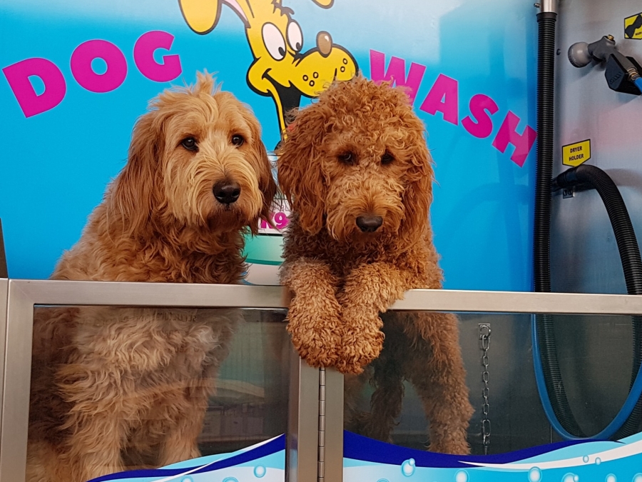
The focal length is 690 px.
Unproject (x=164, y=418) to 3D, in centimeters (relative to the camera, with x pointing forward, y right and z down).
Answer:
(129, -29, 33)

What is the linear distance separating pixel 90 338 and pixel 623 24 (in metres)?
1.80

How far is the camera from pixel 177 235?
1482mm

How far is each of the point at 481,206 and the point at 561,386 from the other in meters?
0.91

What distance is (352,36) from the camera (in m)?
2.26

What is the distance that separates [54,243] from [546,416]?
4.48 feet

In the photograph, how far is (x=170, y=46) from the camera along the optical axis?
2059mm

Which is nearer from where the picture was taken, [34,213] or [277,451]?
[277,451]

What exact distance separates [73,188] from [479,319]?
119cm

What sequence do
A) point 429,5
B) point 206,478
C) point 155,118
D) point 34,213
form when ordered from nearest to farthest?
point 206,478 → point 155,118 → point 34,213 → point 429,5

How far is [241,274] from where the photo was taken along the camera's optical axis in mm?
1596

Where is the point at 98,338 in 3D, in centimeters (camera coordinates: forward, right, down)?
(127, -40, 18)

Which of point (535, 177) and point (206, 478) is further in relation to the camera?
point (535, 177)

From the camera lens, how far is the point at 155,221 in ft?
4.89

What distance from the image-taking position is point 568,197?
233 centimetres

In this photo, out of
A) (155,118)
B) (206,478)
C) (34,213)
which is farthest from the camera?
(34,213)

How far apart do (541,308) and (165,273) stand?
803mm

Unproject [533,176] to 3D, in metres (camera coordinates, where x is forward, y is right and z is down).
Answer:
(2.45, 0.76, -0.23)

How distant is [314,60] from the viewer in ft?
7.22

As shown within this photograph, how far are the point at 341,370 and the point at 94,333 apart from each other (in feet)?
1.50

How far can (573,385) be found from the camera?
160cm

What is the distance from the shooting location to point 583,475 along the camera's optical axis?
4.98ft
